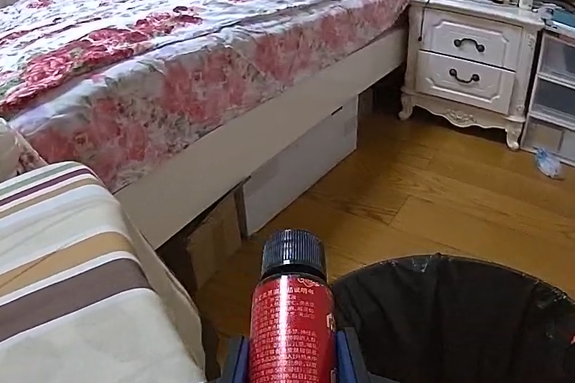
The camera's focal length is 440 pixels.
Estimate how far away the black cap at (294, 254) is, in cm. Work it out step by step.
Physical size ≈ 1.8 cm
Edge pixels: (263, 253), (325, 255)
Size in the image = sqrt((325 - 263)^2 + (255 - 253)^2) = 62 px
Distance from the camera = focal length * physical size / size in the image = 440 * 1.8 / 62 = 12.8 cm
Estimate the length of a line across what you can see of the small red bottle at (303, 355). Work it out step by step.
Physical size ≈ 2.1 cm
Edge pixels: (249, 355), (335, 355)
Size in the image = 335 - 249 = 86 px
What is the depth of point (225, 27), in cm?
83.4
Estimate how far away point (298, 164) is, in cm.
130.3
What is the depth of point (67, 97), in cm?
57.3
